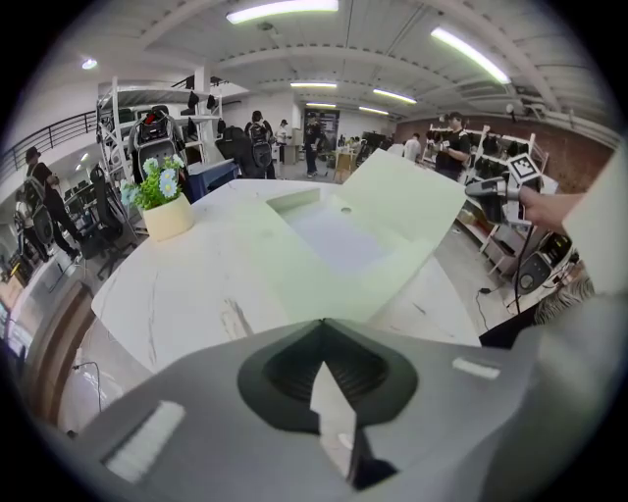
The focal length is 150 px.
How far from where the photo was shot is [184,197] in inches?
11.14

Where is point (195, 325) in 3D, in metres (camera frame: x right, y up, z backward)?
(-0.153, -0.096, -0.142)

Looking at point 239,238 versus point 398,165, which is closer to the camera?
point 239,238

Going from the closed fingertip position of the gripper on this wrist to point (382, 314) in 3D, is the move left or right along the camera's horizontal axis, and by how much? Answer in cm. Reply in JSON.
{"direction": "right", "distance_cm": 7.8}

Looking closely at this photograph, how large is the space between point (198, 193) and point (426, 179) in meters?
1.895

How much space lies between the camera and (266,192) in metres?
0.489

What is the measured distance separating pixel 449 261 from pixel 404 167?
184.6 cm

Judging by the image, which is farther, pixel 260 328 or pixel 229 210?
pixel 229 210

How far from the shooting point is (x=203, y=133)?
2071 mm

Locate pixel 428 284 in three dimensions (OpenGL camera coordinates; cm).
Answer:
(19.2, -6.3, -21.8)

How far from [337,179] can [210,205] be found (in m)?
3.648

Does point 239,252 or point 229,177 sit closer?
point 239,252

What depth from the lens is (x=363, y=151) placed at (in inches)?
205.02

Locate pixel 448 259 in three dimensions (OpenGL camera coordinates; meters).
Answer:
(1.673, -0.137, -1.519)

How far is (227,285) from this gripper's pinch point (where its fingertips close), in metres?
0.164

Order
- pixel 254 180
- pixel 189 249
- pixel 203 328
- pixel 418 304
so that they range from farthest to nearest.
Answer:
pixel 254 180 → pixel 189 249 → pixel 418 304 → pixel 203 328

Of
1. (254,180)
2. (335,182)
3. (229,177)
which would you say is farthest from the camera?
(335,182)

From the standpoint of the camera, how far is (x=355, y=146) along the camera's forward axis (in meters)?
4.899

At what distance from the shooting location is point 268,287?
200mm

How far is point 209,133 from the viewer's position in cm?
215.0

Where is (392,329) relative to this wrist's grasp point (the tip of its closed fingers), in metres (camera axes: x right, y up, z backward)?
(0.087, -0.049, -0.051)

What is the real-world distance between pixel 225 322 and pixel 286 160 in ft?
18.775

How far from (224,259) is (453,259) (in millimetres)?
2346

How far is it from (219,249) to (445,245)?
2524mm

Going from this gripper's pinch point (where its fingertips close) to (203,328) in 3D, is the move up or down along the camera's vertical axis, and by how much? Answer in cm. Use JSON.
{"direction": "down", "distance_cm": 4.5}

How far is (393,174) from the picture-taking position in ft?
1.237

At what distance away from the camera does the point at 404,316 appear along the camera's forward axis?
0.175m
